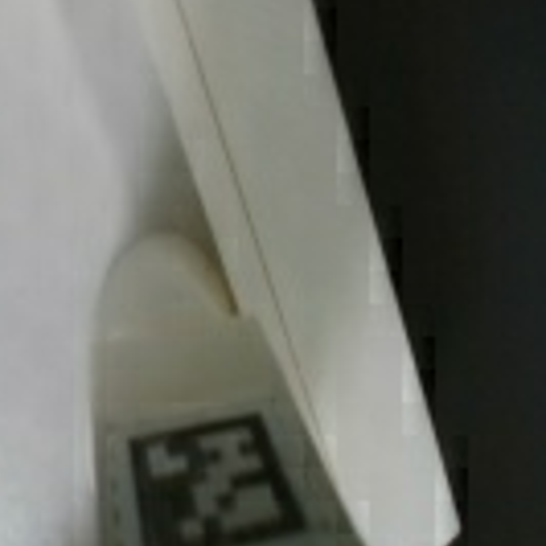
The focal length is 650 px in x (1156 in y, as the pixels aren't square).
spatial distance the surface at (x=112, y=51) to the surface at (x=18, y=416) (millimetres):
52
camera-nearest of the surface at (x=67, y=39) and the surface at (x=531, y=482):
surface at (x=67, y=39)
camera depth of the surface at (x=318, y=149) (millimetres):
121
